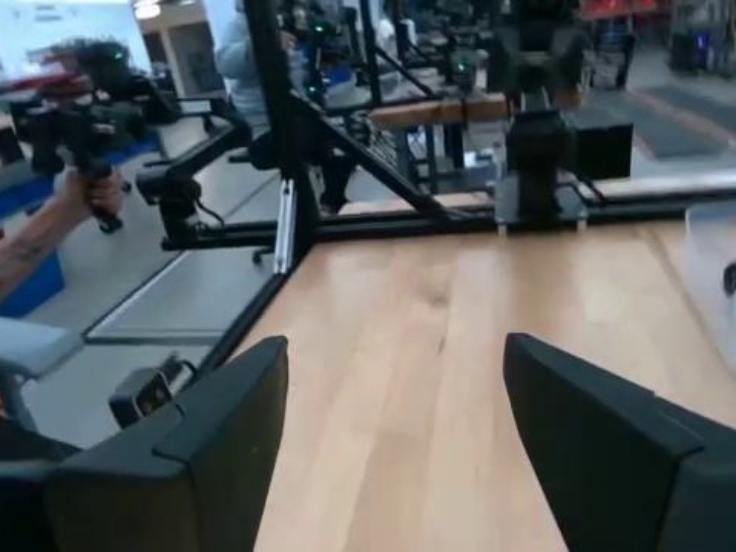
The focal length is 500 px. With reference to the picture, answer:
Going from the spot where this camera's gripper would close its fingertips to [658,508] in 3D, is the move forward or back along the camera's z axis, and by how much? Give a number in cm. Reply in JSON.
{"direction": "back", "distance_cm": 4.5}

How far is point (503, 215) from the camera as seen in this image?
28.32 inches

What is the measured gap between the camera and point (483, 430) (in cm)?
38.8

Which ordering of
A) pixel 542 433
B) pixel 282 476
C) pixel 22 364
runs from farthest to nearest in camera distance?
pixel 22 364 → pixel 282 476 → pixel 542 433

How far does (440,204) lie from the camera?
0.763m

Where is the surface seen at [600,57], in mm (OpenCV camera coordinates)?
(237, -222, 506)

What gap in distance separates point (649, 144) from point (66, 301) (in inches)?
158.19

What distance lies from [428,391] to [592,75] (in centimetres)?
36.7

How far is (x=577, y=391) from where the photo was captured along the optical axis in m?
0.081

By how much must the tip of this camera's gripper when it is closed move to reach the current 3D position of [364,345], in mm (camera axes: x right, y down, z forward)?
(-13, 54, 408)

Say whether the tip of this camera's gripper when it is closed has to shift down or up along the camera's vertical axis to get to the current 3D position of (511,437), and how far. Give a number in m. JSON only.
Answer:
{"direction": "down", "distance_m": 0.104}

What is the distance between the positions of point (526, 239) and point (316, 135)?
13.91 inches

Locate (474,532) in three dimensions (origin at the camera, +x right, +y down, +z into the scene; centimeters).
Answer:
(6.8, 16.3, 31.3)

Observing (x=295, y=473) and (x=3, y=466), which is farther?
(x=295, y=473)

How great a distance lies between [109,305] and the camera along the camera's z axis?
9.664 feet

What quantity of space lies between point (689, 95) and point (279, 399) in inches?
212.02

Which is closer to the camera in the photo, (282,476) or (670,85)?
(282,476)

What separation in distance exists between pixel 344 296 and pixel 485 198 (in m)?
0.332

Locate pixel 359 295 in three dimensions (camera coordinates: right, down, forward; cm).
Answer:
(-1.0, 2.4, 61.9)

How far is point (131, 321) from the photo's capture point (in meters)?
2.686

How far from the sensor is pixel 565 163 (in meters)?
0.689

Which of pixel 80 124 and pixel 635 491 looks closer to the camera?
pixel 635 491

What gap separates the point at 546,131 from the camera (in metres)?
0.646

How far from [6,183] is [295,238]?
12.057ft

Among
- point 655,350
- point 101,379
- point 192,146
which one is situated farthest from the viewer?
point 101,379

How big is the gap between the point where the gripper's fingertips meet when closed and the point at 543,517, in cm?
26.6

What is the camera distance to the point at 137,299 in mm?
2928
